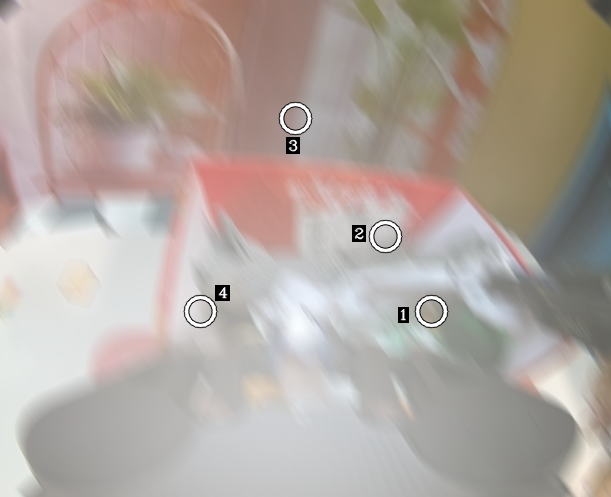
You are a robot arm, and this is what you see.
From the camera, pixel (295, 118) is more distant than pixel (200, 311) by 0.280 m.
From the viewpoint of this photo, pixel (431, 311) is 0.258 m away.
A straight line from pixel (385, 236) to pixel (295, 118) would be 0.279 m long.
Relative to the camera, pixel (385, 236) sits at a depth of 0.311 m.
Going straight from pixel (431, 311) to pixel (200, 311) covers 0.213 m.
